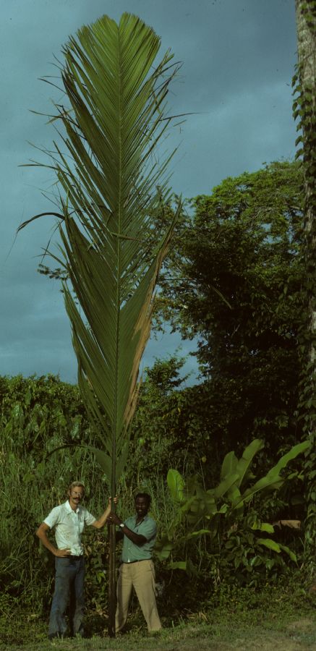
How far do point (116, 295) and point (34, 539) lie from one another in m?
3.25

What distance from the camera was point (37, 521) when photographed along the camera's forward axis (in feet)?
28.7

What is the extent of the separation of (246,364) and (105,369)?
5.87 metres

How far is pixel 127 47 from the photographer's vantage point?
267 inches

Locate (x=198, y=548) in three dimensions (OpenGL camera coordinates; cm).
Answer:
(46, -255, -856)

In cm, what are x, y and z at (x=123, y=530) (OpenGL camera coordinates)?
(-32, -191, -696)

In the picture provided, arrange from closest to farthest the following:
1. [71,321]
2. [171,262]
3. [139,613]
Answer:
[71,321] → [139,613] → [171,262]

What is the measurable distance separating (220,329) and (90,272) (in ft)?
20.2

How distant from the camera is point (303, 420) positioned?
1095cm

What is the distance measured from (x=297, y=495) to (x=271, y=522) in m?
0.49

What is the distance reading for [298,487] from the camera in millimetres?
9930

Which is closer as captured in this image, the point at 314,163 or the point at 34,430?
the point at 314,163

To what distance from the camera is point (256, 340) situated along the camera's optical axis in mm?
12188

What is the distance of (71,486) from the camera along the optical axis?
7.20 meters

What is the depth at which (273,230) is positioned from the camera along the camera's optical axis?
20.4m

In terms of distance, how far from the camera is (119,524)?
6.65 meters

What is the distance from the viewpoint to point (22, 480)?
10.5 meters

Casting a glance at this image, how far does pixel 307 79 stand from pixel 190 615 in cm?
635

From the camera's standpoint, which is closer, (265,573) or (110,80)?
(110,80)

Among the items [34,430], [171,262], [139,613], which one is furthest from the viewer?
[171,262]

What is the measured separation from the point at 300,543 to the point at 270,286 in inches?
166

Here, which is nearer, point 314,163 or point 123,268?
point 123,268

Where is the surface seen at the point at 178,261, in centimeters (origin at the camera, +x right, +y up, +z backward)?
(45, 143, -1677)
